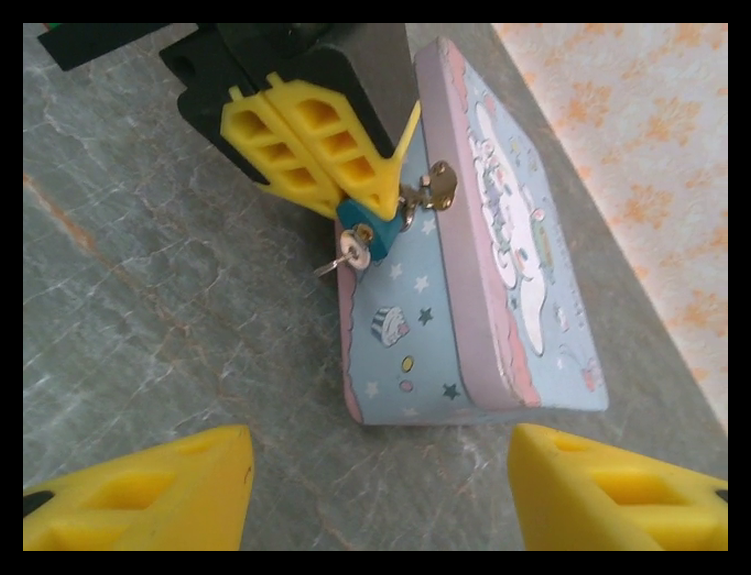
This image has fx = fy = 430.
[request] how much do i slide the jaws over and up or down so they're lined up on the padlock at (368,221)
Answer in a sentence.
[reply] Before approaching the padlock at (368,221), the arm must first move 0.004m to the left and 0.027m up.
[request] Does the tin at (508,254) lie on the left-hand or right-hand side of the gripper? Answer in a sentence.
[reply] To grasp the tin at (508,254), the jaws have to slide right.
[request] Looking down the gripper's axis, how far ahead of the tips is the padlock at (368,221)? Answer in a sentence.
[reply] Counting only the direction the gripper points, the padlock at (368,221) is ahead of the jaw tips by 0.073m.
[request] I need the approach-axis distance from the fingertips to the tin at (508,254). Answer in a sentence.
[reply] The forward distance from the fingertips along the approach axis to the tin at (508,254) is 0.100m.
